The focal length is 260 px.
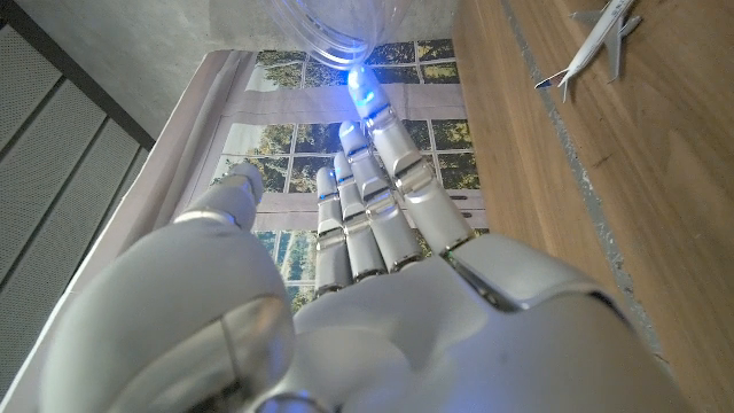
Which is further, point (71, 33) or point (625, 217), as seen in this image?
point (71, 33)

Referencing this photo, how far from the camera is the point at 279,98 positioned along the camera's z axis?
0.82 m

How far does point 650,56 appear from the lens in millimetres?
257

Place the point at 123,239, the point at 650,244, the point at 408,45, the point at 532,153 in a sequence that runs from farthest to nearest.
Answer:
the point at 408,45, the point at 123,239, the point at 532,153, the point at 650,244

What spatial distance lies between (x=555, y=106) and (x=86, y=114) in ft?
5.43

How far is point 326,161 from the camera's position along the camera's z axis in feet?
2.27

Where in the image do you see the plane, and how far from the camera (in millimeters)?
(596, 41), 300 millimeters

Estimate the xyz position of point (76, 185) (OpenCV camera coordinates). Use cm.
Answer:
(-115.9, -10.2, 104.6)

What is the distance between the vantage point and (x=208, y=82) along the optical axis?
846 millimetres

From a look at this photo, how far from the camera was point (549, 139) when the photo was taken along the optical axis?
1.303 feet

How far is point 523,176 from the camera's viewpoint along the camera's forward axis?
462mm

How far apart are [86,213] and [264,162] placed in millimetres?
964

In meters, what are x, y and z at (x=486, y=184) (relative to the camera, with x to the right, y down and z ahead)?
(0.297, -0.062, 0.607)

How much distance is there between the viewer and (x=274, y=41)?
0.96 metres

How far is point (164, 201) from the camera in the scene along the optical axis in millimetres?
616

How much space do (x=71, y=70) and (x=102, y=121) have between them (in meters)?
0.19

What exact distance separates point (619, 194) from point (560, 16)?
0.871 feet

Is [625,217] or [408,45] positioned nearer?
[625,217]
